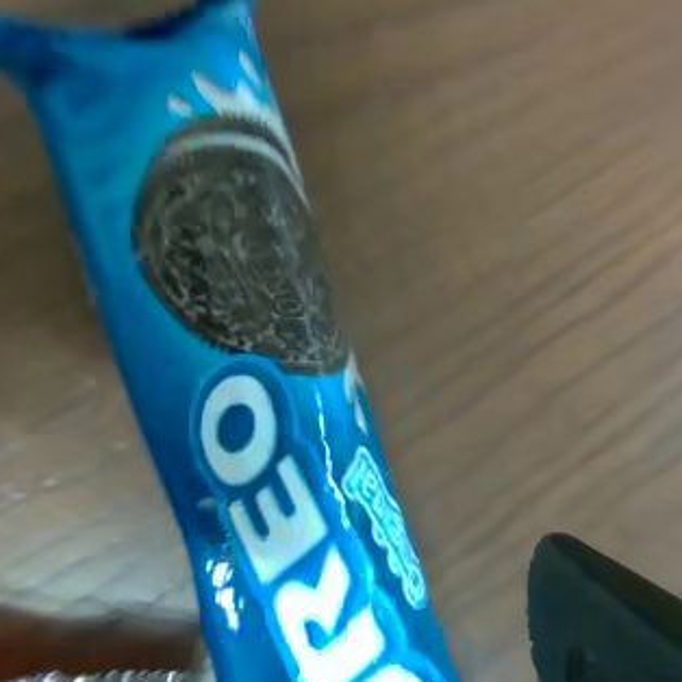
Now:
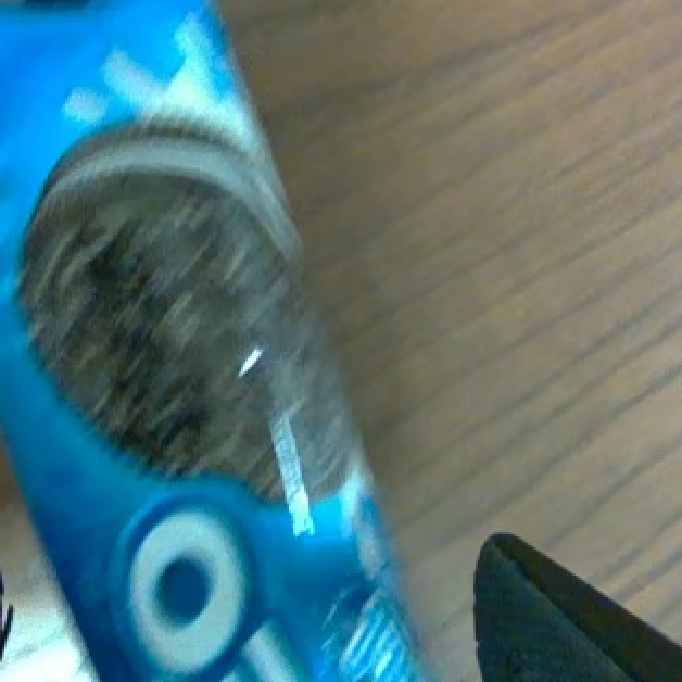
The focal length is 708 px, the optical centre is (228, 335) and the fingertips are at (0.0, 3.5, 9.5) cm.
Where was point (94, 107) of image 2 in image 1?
[185, 106]
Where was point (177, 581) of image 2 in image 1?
[231, 422]
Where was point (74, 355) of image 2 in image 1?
[167, 269]
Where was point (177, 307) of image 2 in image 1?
[233, 238]
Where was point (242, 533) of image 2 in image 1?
[276, 392]
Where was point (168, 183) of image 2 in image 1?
[232, 158]
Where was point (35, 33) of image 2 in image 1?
[144, 58]
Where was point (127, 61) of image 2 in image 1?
[204, 77]
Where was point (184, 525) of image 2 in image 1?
[238, 385]
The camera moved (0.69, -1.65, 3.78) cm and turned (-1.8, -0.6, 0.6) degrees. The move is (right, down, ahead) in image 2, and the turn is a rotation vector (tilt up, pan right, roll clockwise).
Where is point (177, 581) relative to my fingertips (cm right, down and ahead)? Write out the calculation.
Match in image 1: (231, 422)
Lens distortion: small
Without the rotation = (231, 422) rotated by (1.8, 0.6, -0.6) degrees = (239, 399)
Shift in y = 399 - 581 = -182 px
Pixels from centre = 399 - 335 = 64 px
Depth = (focal length * move down - pixels from centre * move ahead) / shift = (708 * (-1.65) - 64 * 3.78) / (-182) = (-1168.2 - 241.92) / (-182) = -1410.12 / (-182) = 7.7 cm
Right of the camera = (x - centre x) * depth / focal length = (177 - 228) * 7.7 / 708 = -0.6 cm
Down from the camera = (y - centre y) * depth / focal length = (581 - 335) * 7.7 / 708 = 2.7 cm
From the fingertips = (right, down, depth) - fingertips = (-0.6, 2.7, 7.7) - (0.0, 3.5, 9.5) = (-0.6, -0.8, -1.8) cm
Is that point where the fingertips would close? maybe
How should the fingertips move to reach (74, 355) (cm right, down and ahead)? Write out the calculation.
Match in image 1: (167, 269)
Lens distortion: small
Without the rotation = (167, 269) rotated by (1.8, 0.6, -0.6) degrees = (173, 247)
Shift in y = 247 - 355 = -108 px
Pixels from centre = 247 - 335 = -88 px
Depth = (focal length * move down - pixels from centre * move ahead) / shift = (708 * (-1.65) - (-88) * 3.78) / (-108) = (-1168.2 - (-332.64)) / (-108) = -835.56 / (-108) = 7.7 cm
Right of the camera = (x - centre x) * depth / focal length = (74 - 228) * 7.7 / 708 = -1.7 cm
Down from the camera = (y - centre y) * depth / focal length = (355 - 335) * 7.7 / 708 = 0.2 cm
From the fingertips = (right, down, depth) - fingertips = (-1.7, 0.2, 7.7) - (0.0, 3.5, 9.5) = (-1.7, -3.3, -1.8) cm
Is that point where the fingertips would close? no
